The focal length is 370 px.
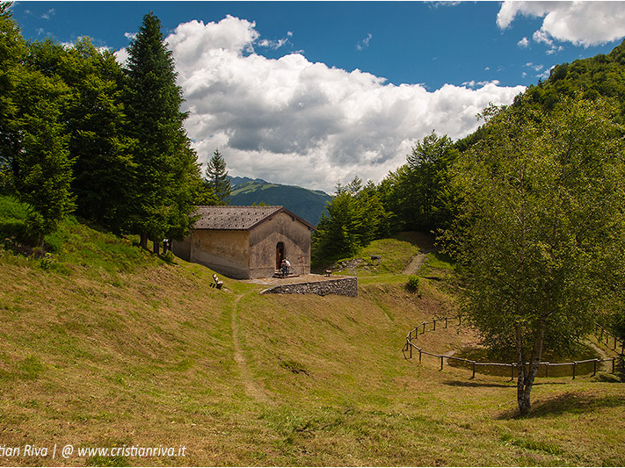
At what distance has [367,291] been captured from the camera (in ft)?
116

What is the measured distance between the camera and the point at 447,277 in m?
16.0

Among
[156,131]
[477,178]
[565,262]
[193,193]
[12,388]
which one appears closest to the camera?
[12,388]

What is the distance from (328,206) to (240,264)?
2527 cm

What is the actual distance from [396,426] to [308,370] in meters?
6.30

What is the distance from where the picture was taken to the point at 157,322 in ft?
53.0

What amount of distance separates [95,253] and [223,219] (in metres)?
13.9

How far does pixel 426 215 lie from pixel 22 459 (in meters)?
57.9

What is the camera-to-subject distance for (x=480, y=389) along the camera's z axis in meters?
17.5

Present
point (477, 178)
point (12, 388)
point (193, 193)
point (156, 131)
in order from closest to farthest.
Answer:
point (12, 388), point (477, 178), point (156, 131), point (193, 193)

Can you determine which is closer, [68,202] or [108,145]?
[68,202]

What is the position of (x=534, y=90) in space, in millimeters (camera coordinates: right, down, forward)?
(47829, -30963, 78640)

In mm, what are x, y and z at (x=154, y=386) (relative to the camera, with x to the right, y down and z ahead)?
(-4618, 4473, 10898)

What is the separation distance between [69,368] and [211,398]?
12.8ft

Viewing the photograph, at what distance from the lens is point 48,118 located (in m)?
17.6

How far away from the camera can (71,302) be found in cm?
1390

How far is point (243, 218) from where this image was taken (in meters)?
32.1

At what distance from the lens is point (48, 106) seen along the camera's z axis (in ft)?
58.4

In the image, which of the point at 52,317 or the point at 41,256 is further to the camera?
the point at 41,256

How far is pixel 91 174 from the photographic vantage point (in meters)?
23.4

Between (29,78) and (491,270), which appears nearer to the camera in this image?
(491,270)

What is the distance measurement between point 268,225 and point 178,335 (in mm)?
17013

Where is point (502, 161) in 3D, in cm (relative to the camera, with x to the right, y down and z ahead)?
(749, -287, 1445)
